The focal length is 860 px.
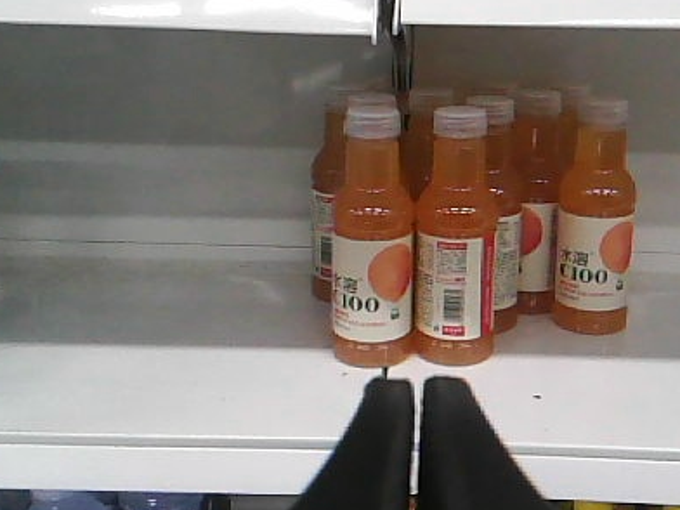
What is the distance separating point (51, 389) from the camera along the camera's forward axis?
0.64 m

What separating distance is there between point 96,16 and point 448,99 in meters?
0.32

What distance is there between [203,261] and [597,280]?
0.40 m

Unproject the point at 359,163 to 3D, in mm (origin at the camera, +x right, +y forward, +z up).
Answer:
(14, 626, 66)

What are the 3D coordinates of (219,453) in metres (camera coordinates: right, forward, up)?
(-0.077, 0.568, -0.128)

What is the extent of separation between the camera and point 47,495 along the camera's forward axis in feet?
2.29

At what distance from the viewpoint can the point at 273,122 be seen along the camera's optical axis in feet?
2.79

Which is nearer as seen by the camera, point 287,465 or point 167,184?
point 287,465

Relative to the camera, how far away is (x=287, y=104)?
84.2cm

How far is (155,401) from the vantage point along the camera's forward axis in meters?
0.62

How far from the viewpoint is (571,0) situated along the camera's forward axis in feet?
1.47

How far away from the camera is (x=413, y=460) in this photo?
104 millimetres

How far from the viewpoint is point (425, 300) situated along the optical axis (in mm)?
654

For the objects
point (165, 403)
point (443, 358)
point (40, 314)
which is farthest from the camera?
point (40, 314)

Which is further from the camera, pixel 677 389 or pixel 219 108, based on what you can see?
pixel 219 108

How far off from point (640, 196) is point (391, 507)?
80.8 centimetres

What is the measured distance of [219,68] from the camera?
2.745 ft

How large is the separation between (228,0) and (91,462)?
0.31m

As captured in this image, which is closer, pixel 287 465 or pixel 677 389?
pixel 287 465

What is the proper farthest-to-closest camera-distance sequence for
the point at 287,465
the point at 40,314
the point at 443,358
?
the point at 40,314 > the point at 443,358 > the point at 287,465

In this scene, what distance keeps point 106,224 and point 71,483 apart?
0.37m

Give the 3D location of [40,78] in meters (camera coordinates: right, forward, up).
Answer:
(-0.287, 0.859, 0.171)

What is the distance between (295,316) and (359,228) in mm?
156
